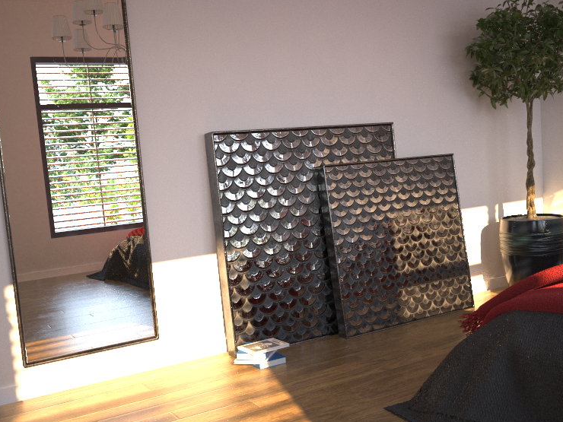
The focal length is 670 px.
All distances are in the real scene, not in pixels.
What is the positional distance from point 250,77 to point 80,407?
1.96m

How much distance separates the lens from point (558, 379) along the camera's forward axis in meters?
2.27

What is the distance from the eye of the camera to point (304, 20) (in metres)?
4.01

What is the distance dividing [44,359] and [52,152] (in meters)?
1.02

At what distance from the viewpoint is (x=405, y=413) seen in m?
2.72

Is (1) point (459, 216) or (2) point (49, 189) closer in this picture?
(2) point (49, 189)

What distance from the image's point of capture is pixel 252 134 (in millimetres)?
3776

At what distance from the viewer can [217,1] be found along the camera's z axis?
3730 millimetres

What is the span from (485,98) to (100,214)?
2.82 metres

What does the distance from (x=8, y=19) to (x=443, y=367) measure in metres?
2.52

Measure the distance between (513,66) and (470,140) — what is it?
0.70m

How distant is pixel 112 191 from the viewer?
3474 mm

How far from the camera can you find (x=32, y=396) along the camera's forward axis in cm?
332

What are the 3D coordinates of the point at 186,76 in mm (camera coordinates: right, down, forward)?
(-509, -724, 3661)

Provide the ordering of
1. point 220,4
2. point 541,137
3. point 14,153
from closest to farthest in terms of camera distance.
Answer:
point 14,153 → point 220,4 → point 541,137

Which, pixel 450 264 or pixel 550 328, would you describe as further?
pixel 450 264

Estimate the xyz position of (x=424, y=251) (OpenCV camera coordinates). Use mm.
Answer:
(901, 255, 4225)

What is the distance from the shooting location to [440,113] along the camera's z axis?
456 cm

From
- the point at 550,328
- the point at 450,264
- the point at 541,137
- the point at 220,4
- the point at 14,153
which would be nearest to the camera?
the point at 550,328

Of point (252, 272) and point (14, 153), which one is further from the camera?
point (252, 272)

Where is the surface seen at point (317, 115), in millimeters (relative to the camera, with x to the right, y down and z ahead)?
(219, -573, 4075)

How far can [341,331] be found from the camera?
392 centimetres

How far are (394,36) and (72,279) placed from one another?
8.16 feet
